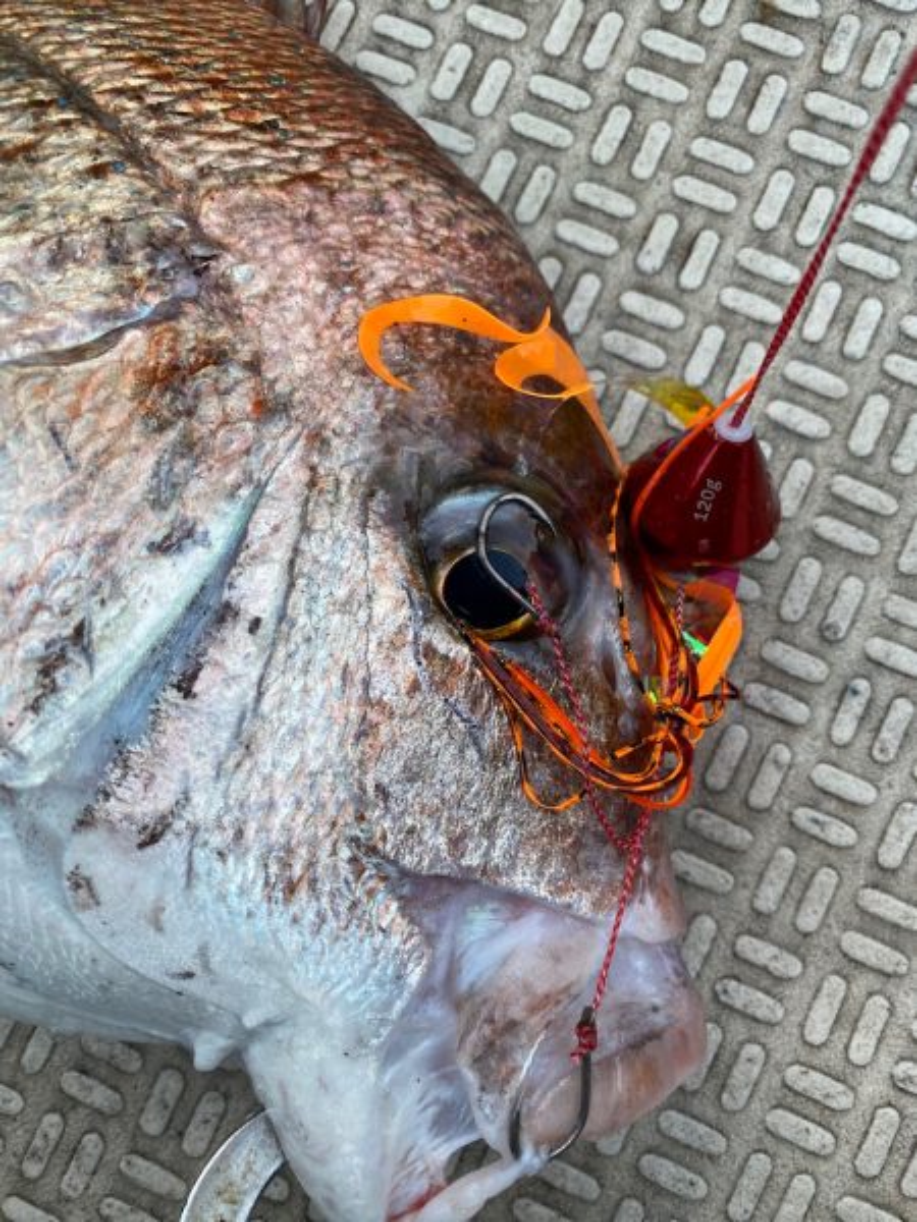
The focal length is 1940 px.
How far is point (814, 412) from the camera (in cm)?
46.0
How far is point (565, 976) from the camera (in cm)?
32.6
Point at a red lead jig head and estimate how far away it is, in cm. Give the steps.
Position in the image: (704, 497)
Opposite edges: (640, 540), (765, 459)
Size in the image = sqrt((765 - 640)**2 + (540 - 459)**2) = 149 px
True size ~ 2.8 cm
Depth = focal length * true size / size in the image = 1940 * 2.8 / 149 = 36.5 cm
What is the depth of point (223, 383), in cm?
32.2
